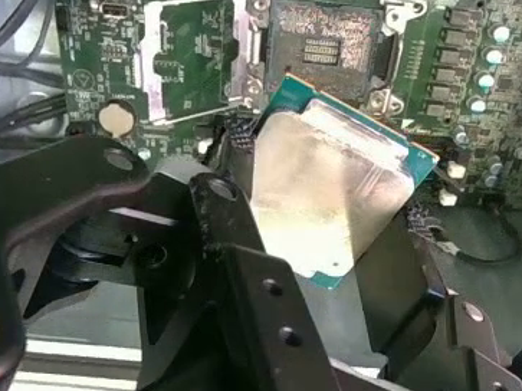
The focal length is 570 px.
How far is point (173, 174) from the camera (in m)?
0.12
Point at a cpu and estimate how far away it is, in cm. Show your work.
Position in the image: (332, 193)
Endpoints: (254, 149), (386, 225)
Size in the image = √((386 - 254)² + (225 - 149)²) = 152 px
Physical size ≈ 4.1 cm
Distance from the camera = focal length × physical size / size in the image = 570 × 4.1 / 152 = 15.4 cm
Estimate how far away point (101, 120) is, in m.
0.33
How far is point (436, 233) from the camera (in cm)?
34.4
